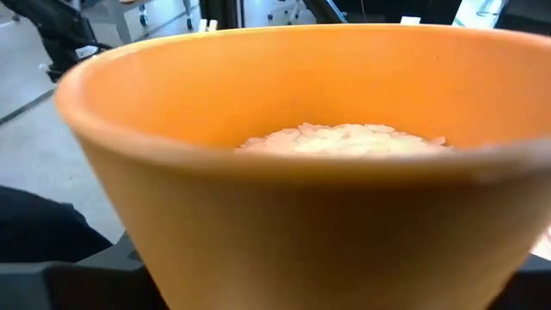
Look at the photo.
Q: So how far away from us is the cup near <344, 173> in this picture?
A: 3.3 cm
Q: Which of point <281, 126> and point <541, 267> is at the front, depth-wise?
A: point <541, 267>
Q: Find the distance between point <45, 139> and the camera.
A: 171.3 cm
Q: How far into the scene is point <295, 189>, counting from the camera?
A: 3.4 cm
Q: Give me the direct distance from point <368, 209> to the cup near <344, 173>.
A: 0.6 cm
Q: Compute the depth of point <63, 139> in camera coordinates.
A: 170.8 cm
Q: Estimate how far from the lens point <408, 174> is.
A: 3.3 cm
